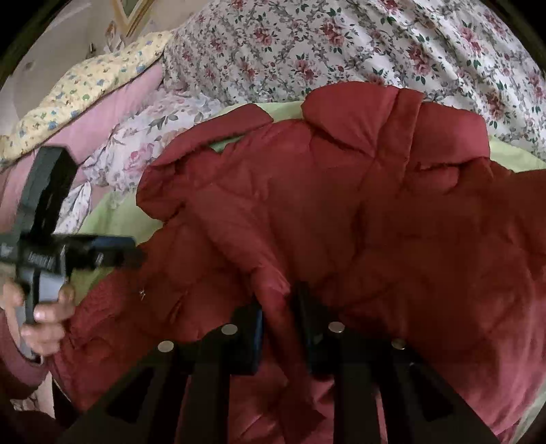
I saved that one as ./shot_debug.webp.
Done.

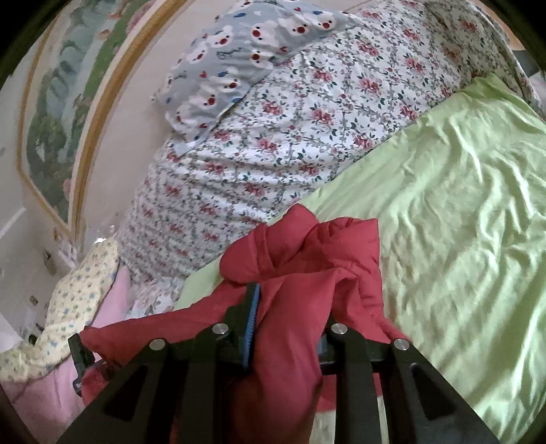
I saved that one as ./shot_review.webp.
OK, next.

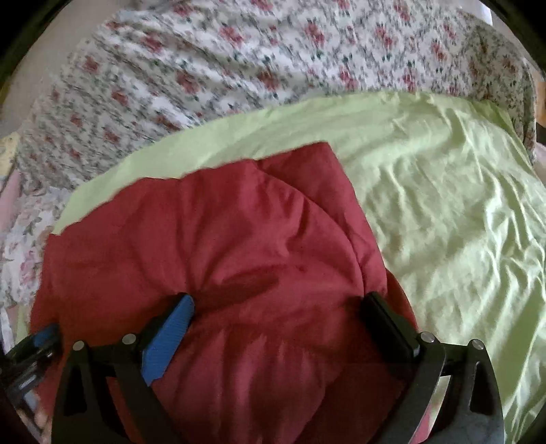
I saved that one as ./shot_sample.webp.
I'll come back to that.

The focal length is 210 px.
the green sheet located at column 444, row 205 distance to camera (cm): 17
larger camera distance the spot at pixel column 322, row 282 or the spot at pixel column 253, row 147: spot at pixel column 253, row 147
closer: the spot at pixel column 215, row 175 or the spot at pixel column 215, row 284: spot at pixel column 215, row 284
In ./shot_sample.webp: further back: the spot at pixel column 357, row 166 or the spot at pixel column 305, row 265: spot at pixel column 357, row 166
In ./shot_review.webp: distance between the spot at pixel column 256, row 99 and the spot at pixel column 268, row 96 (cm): 3
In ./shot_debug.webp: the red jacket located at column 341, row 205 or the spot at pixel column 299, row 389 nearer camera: spot at pixel column 299, row 389
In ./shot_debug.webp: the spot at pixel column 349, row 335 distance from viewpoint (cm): 7
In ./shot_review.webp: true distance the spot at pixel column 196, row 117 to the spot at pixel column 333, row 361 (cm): 56
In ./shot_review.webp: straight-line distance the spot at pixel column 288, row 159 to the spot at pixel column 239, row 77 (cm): 24
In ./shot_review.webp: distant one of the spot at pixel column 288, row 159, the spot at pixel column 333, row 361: spot at pixel column 288, row 159
